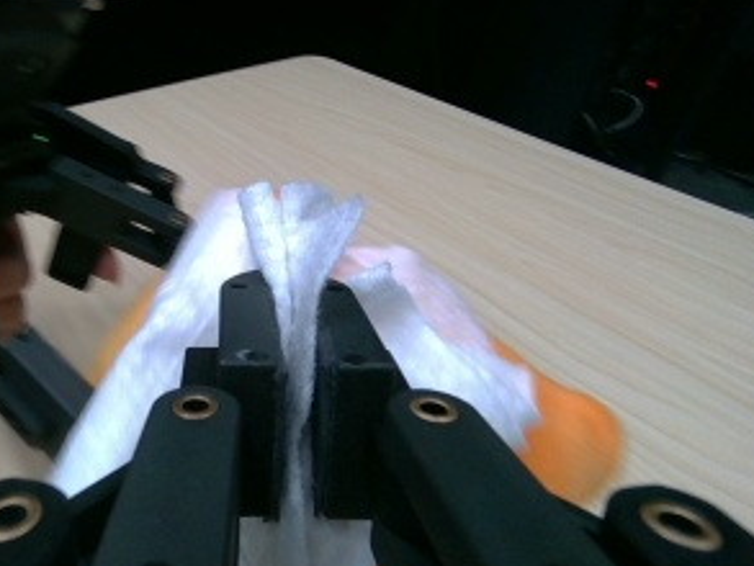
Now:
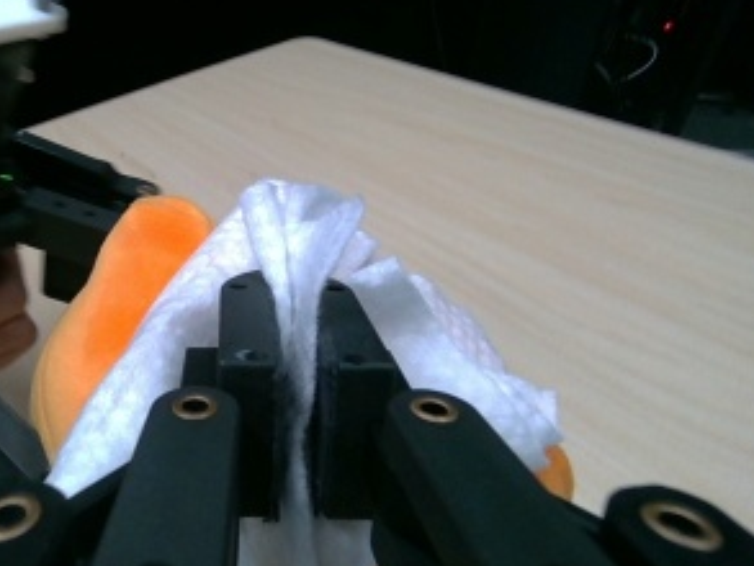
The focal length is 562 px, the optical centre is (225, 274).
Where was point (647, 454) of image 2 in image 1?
hidden
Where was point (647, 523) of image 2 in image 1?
on the gripper
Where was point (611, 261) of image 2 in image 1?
[611, 301]
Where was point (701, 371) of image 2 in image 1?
[698, 417]
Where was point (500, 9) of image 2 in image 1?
[498, 50]
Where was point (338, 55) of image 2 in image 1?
[347, 75]
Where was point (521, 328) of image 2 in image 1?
[523, 359]
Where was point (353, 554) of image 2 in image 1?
moved
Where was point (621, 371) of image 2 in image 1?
[621, 411]
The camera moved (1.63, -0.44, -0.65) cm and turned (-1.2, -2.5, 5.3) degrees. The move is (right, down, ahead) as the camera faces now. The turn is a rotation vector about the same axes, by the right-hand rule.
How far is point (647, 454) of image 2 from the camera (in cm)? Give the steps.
In image 1: hidden, so can't triangulate
Depth by eye ≈ 22.2 cm
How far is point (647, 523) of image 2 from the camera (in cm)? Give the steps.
In image 1: it moves with the camera, so can't triangulate
Depth by eye ≈ 5.2 cm
